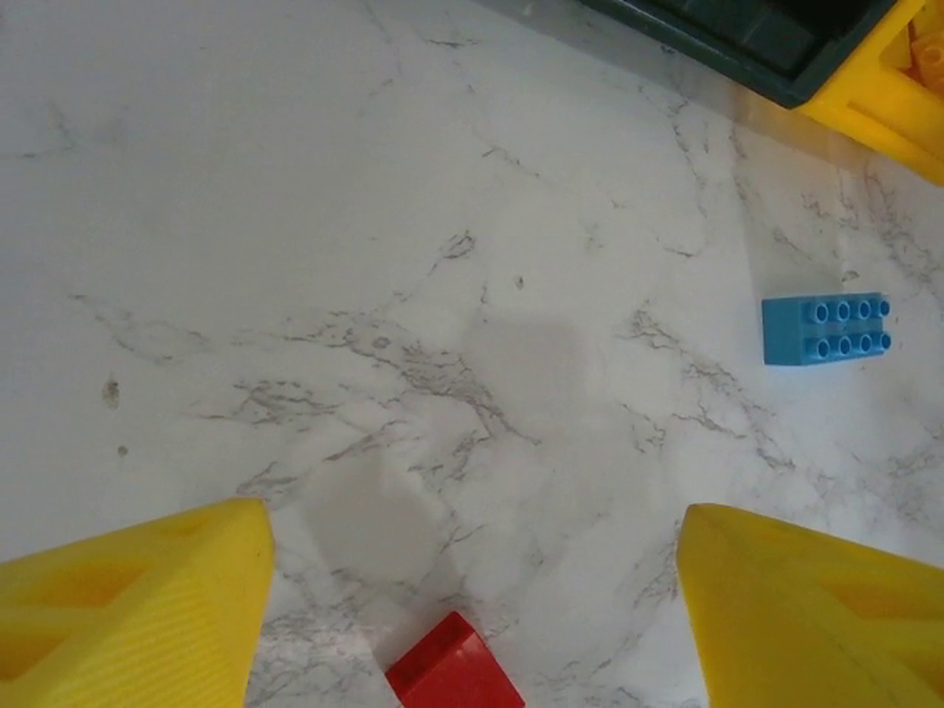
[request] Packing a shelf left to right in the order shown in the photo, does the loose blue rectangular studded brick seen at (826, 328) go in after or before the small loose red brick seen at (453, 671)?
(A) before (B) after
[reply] B
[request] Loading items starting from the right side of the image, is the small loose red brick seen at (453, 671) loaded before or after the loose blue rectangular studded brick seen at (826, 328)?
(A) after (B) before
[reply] A
